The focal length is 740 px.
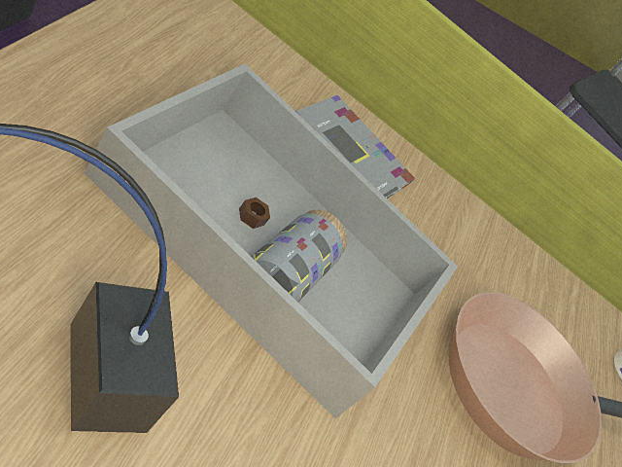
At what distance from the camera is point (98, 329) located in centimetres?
61.3

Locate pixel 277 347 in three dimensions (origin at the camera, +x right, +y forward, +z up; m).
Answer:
(-0.035, 0.780, -0.121)

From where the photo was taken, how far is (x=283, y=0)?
1320 mm

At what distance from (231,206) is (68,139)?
34.3 centimetres

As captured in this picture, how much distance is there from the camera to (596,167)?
128.3cm

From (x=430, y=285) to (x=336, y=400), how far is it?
223 mm

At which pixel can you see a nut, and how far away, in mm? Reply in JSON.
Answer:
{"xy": [258, 209], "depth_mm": 902}

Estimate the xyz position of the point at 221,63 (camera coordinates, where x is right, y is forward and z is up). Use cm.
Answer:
(-12.9, 106.2, 24.4)

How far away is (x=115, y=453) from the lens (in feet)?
2.09

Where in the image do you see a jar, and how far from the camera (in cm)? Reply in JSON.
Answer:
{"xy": [303, 251], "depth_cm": 80.2}

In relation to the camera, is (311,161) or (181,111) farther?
(311,161)

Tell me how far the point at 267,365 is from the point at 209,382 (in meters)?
0.07

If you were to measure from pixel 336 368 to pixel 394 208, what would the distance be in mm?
265

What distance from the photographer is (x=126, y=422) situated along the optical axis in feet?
2.09

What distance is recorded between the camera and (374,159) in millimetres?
1096

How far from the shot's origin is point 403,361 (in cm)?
89.2

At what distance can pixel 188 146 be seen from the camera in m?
0.92

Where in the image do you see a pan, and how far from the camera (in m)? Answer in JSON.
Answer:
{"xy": [533, 383], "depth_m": 0.991}

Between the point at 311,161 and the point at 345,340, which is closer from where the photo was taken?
the point at 345,340
